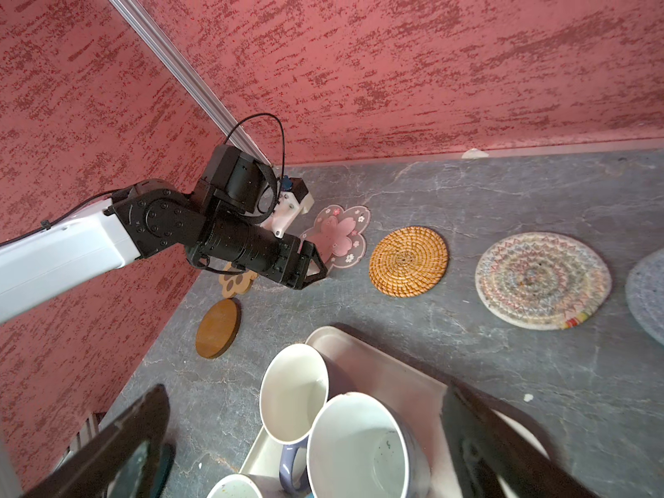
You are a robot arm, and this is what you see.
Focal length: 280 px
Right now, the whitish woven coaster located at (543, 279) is 0.312 m from the gripper tips.
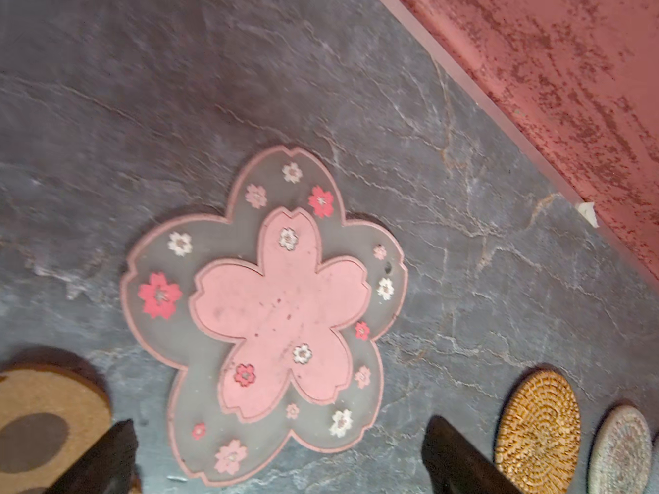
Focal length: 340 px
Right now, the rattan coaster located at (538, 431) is 0.275 m from the gripper tips.
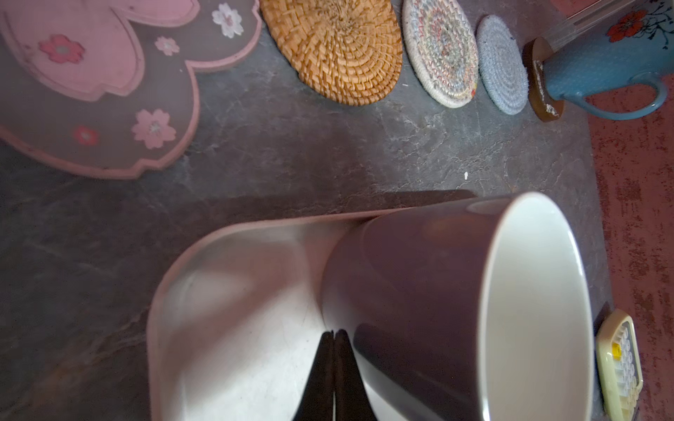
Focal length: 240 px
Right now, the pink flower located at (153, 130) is 0.110 m from the gripper tips.
